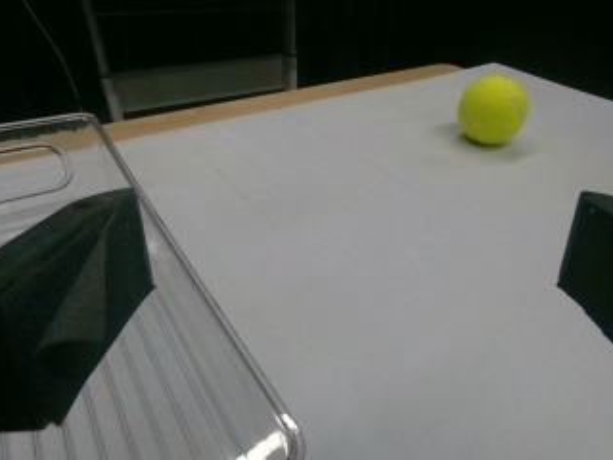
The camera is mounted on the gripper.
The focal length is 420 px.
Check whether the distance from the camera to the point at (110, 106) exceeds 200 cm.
no

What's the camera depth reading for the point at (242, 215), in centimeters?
30.6 cm

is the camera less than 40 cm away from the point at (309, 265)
yes

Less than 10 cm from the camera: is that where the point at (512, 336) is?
no

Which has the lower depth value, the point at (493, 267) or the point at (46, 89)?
the point at (493, 267)

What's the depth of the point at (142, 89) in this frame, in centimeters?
152.8 cm

